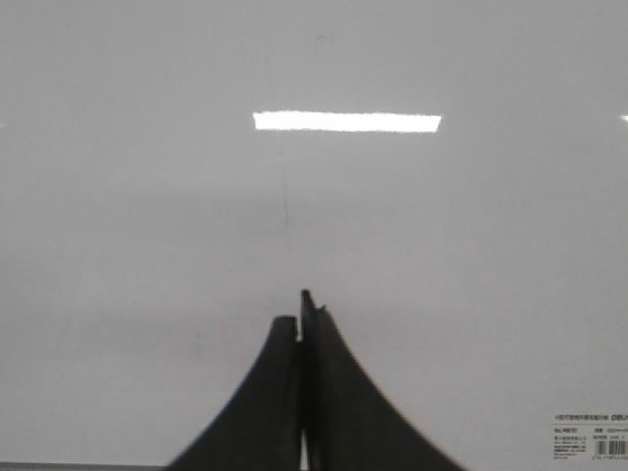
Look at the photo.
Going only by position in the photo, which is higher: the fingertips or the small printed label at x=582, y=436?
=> the fingertips
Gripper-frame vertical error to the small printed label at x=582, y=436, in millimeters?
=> 169 millimeters down
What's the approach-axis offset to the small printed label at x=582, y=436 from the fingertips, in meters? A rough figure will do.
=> 0.16 meters
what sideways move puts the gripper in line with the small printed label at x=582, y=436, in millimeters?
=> 163 millimeters right
